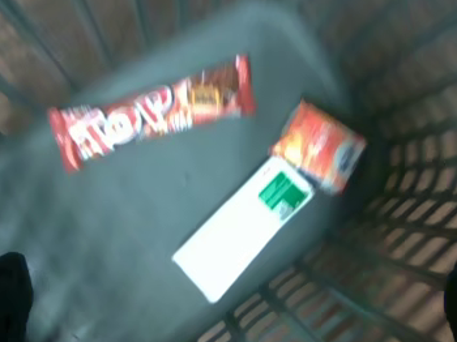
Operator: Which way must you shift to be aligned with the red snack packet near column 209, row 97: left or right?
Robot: left
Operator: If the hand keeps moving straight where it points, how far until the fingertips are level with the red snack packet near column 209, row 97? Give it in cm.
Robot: 29.0
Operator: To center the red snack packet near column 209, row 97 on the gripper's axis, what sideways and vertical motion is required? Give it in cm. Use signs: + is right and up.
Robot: (-2.8, -7.2)
